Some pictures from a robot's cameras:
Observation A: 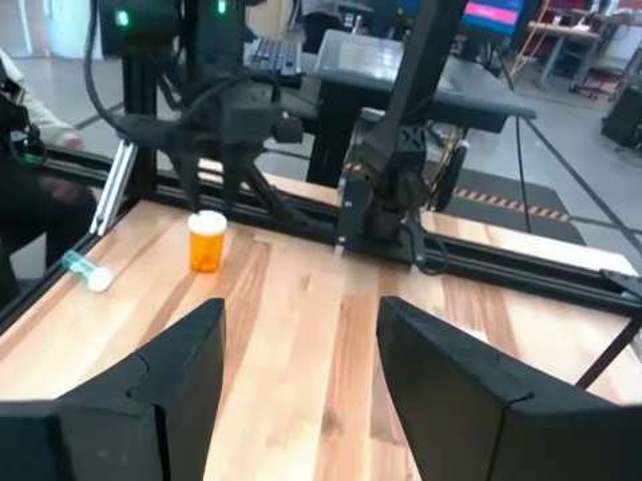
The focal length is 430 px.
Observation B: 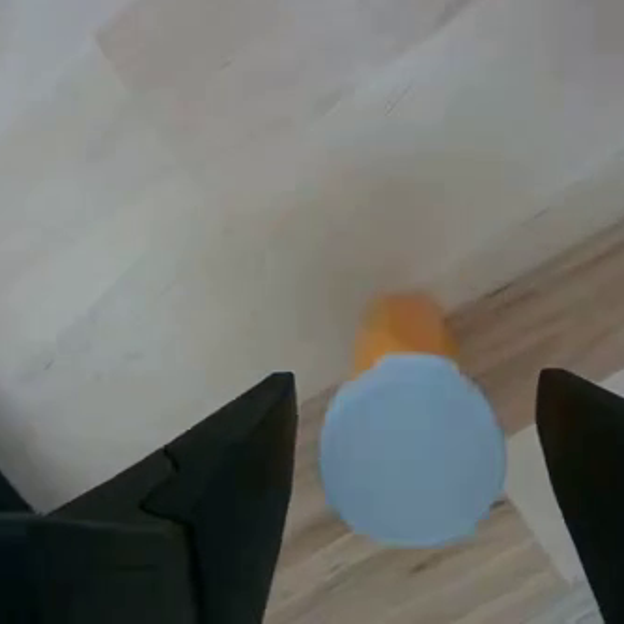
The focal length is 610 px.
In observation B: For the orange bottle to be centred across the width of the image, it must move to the left.
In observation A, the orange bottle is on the left.
